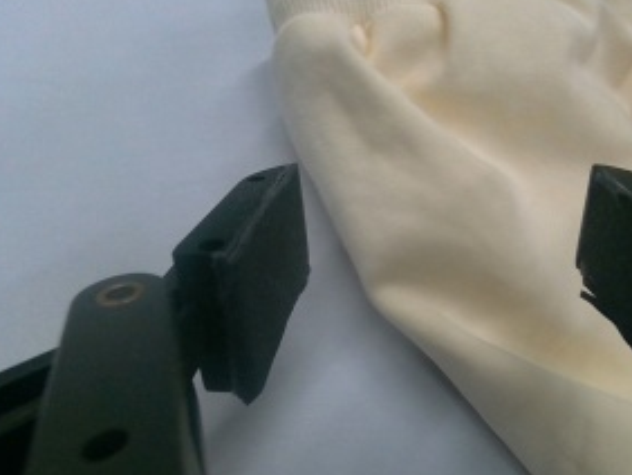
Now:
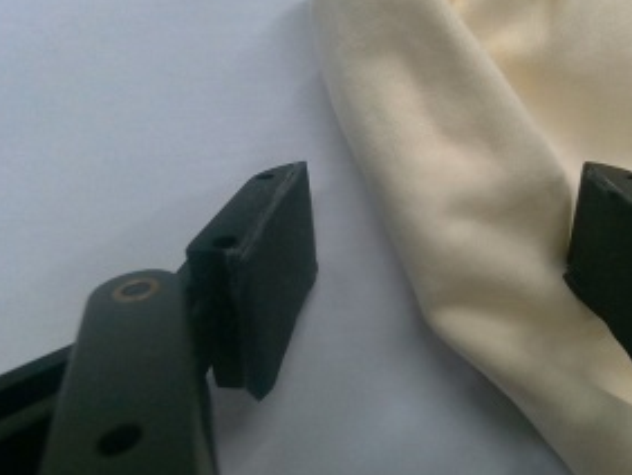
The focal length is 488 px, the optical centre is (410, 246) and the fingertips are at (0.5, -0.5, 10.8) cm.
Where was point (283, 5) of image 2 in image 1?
[246, 65]
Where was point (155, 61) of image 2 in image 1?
[147, 110]
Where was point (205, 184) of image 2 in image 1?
[184, 204]
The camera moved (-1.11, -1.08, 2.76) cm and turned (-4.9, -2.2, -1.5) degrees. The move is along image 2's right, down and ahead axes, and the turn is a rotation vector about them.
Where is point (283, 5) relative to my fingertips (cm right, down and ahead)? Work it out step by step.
In image 1: (246, 65)
Lens distortion: small, but the parallax is too slight for a reliable depth
Estimated depth ~ 12.8 cm
Right of the camera = (x - centre x) * depth / focal length = (283 - 410) * 12.8 / 488 = -3.3 cm
Down from the camera = (y - centre y) * depth / focal length = (5 - 246) * 12.8 / 488 = -6.3 cm
From the fingertips = (right, down, depth) - fingertips = (-3.3, -6.3, 12.8) - (0.5, -0.5, 10.8) = (-3.8, -5.8, 2.0) cm
Would closing now pinch that exact spot? no
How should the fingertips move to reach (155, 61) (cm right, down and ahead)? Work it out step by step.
In image 1: (147, 110)
Lens distortion: small, but the parallax is too slight for a reliable depth
Estimated depth ~ 11.3 cm
Right of the camera = (x - centre x) * depth / focal length = (155 - 410) * 11.3 / 488 = -5.9 cm
Down from the camera = (y - centre y) * depth / focal length = (61 - 246) * 11.3 / 488 = -4.3 cm
From the fingertips = (right, down, depth) - fingertips = (-5.9, -4.3, 11.3) - (0.5, -0.5, 10.8) = (-6.4, -3.8, 0.5) cm
Would closing now pinch that exact spot? no
